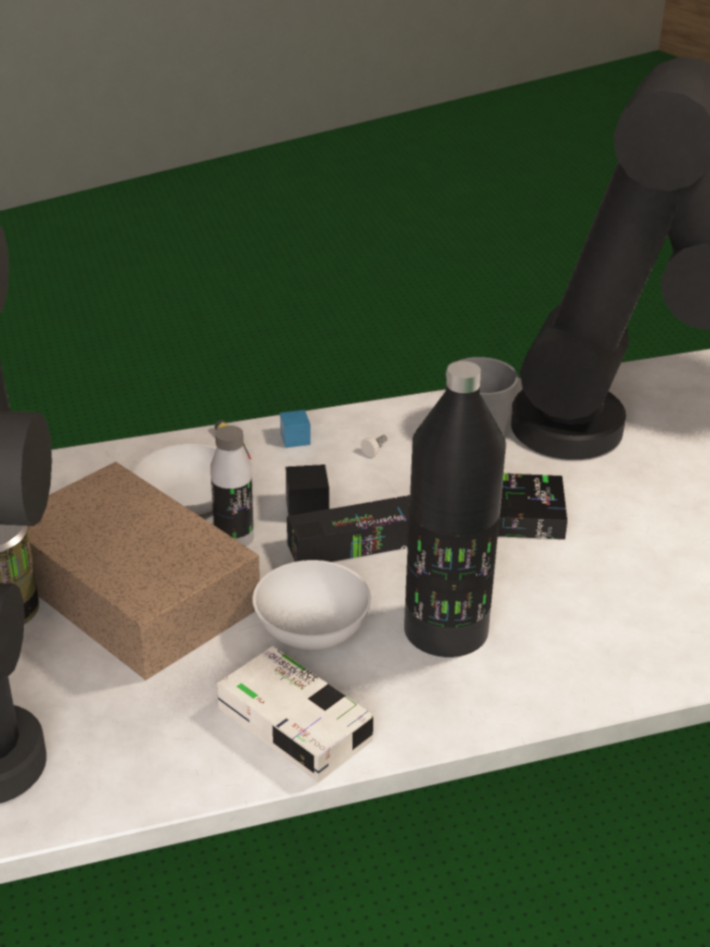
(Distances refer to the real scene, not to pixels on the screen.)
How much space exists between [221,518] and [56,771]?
1.170 feet

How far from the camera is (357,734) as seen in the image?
1.25 meters

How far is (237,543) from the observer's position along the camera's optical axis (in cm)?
140.1

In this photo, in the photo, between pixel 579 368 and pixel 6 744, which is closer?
pixel 6 744

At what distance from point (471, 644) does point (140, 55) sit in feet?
9.31

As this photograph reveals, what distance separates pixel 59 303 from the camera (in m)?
3.31

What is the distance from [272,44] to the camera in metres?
4.00

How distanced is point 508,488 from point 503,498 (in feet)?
0.06

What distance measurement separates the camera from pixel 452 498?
125.7 centimetres

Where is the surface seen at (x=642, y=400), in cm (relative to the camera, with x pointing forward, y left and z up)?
(177.6, -37.6, 9.5)

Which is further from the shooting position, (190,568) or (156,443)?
(156,443)

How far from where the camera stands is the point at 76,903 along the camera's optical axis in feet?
6.20

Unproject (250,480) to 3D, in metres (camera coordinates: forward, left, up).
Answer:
(1.477, 0.113, -0.008)

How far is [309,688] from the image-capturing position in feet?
4.21

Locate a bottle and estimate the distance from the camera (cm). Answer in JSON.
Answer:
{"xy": [232, 485], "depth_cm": 146.0}

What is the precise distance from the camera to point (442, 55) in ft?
14.41

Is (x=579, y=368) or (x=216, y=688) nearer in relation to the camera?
(x=216, y=688)

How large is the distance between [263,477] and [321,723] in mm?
446
